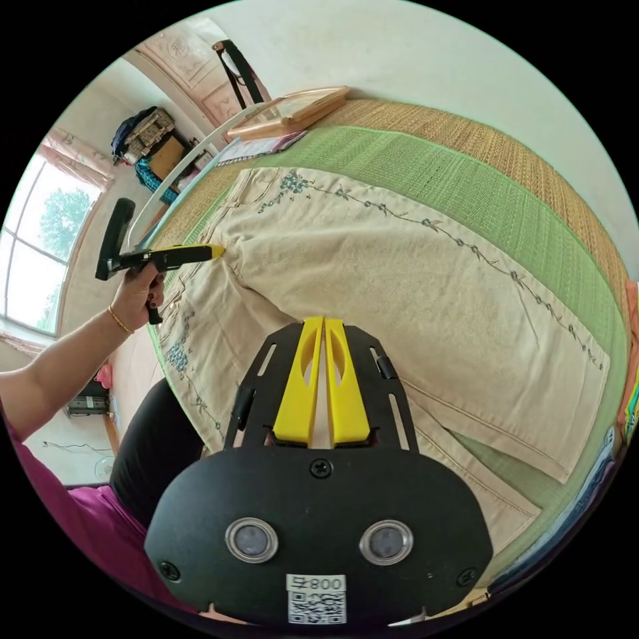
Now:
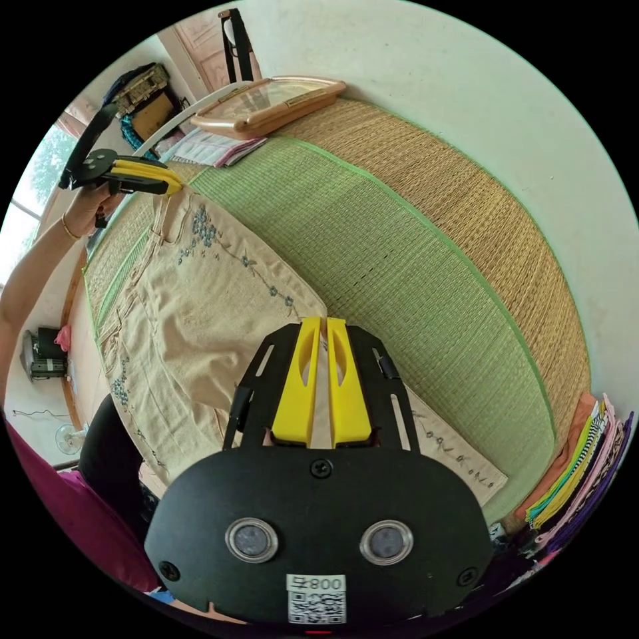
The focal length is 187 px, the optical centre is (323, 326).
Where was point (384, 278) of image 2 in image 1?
[443, 181]
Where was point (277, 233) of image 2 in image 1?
[349, 171]
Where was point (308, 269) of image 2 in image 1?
[385, 184]
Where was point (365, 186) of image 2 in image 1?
[401, 138]
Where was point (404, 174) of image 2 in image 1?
[422, 130]
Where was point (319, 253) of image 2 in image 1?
[388, 175]
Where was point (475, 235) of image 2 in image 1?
[488, 155]
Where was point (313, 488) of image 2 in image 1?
on the gripper
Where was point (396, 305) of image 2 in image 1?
[460, 194]
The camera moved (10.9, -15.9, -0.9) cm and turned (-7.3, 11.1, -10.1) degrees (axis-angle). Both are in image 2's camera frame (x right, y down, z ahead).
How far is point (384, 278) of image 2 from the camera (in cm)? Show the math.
Same point in image 1: (443, 181)
Lens distortion: too large to triangulate
Depth ≈ 21.8 cm
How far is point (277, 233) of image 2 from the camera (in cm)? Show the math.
Same point in image 1: (349, 171)
Lens distortion: too large to triangulate
Depth ≈ 23.7 cm
